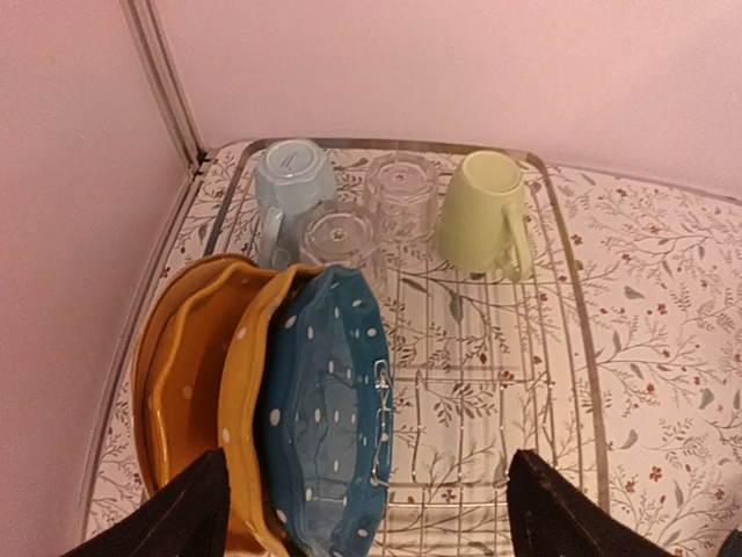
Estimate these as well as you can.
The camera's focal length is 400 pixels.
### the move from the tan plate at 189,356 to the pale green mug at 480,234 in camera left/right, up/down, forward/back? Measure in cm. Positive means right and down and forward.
19.7, -7.9, 15.1

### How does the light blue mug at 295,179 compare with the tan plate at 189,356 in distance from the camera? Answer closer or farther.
farther

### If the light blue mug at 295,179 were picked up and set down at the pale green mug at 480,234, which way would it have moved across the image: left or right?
right

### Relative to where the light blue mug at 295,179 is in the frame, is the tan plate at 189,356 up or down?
down

